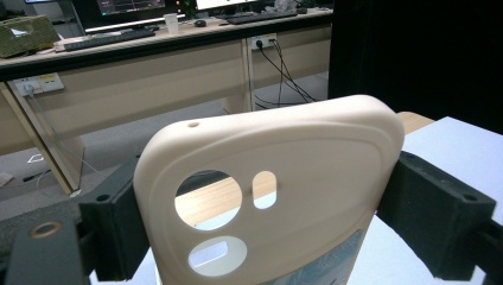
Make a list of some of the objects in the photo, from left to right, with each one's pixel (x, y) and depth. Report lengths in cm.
- green box: [20, 35]; 121.1 cm
- white power socket: [37, 84]; 117.2 cm
- black computer keyboard: [145, 32]; 142.4 cm
- white paper cup: [170, 19]; 140.4 cm
- black computer mouse: [199, 23]; 153.0 cm
- black computer keyboard: [240, 20]; 150.0 cm
- white power socket: [266, 39]; 158.4 cm
- white paper sheet: [473, 154]; 46.4 cm

